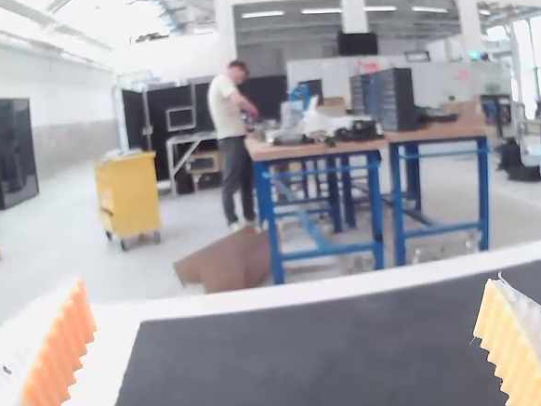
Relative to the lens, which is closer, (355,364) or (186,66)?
(355,364)

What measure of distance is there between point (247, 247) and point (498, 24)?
20.090ft

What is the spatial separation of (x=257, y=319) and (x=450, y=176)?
6.067 metres

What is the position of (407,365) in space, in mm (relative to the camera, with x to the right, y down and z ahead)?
(207, 247, 722)

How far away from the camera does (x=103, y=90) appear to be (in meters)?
9.170

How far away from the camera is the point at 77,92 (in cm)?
868.6

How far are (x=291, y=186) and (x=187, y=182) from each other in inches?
94.45

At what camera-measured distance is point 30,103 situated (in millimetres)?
7511

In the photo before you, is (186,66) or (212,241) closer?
(212,241)

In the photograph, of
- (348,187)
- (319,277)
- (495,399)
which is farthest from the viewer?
(348,187)

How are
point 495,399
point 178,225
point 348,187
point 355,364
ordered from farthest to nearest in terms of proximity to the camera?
point 178,225 > point 348,187 > point 355,364 > point 495,399

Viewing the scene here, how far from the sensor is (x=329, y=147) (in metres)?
2.989

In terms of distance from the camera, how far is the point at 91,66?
28.948 feet

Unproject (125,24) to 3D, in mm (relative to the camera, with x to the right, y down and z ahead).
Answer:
(-2665, -3259, 8515)

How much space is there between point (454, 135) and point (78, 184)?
715.4 cm

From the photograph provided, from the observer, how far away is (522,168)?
626.1 centimetres

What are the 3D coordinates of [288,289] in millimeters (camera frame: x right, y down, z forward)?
(40, 191, 1129)

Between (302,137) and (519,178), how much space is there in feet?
14.853

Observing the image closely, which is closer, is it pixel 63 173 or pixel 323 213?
pixel 323 213

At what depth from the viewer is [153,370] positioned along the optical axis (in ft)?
2.587

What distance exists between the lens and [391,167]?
10.793 ft

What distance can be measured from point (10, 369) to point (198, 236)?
487.4 centimetres

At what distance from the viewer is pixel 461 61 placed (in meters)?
6.525
